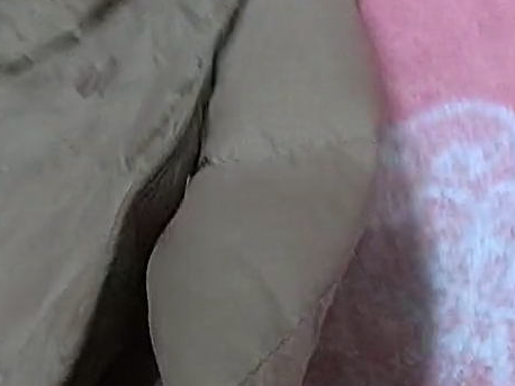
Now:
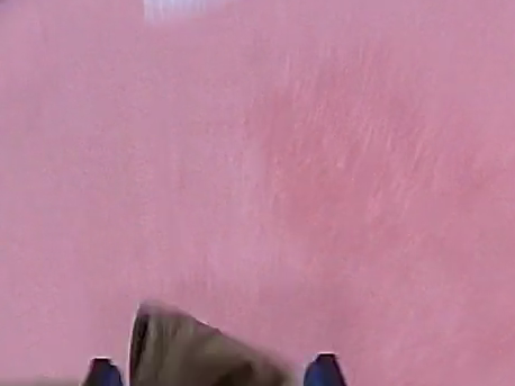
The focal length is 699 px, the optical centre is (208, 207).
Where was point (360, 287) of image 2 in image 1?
[385, 4]
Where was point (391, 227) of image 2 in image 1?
out of view
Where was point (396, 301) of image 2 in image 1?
[415, 9]
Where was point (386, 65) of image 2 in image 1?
out of view
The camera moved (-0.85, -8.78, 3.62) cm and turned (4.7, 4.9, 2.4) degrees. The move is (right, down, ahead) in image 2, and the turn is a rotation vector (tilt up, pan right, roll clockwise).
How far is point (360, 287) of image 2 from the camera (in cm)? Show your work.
In image 1: (385, 4)
Lens distortion: too large to triangulate
Depth by eye ≈ 23.5 cm
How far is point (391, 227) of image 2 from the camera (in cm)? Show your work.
In image 1: out of view, so can't triangulate
Depth by eye ≈ 24.6 cm
